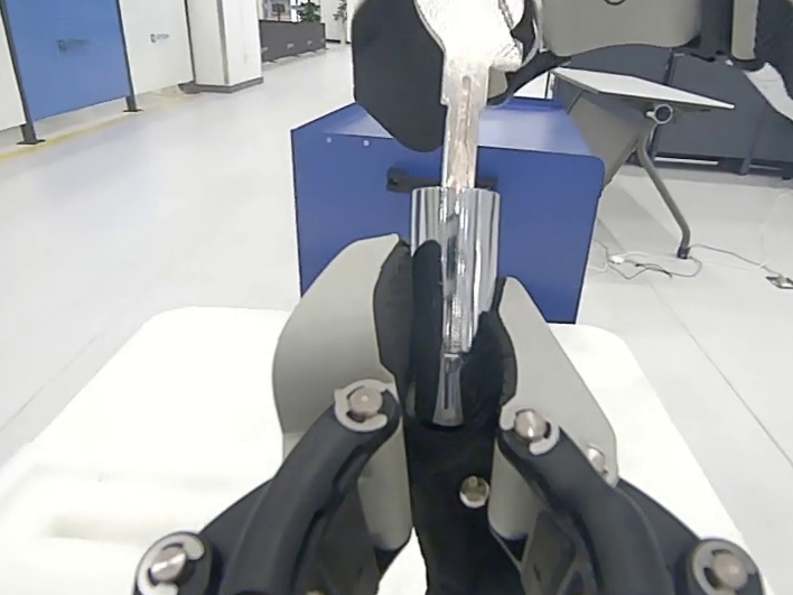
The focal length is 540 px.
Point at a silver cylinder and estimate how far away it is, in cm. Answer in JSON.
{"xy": [459, 221], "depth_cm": 11.8}
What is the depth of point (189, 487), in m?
0.39
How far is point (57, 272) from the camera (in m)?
2.03
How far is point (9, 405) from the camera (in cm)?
135.6
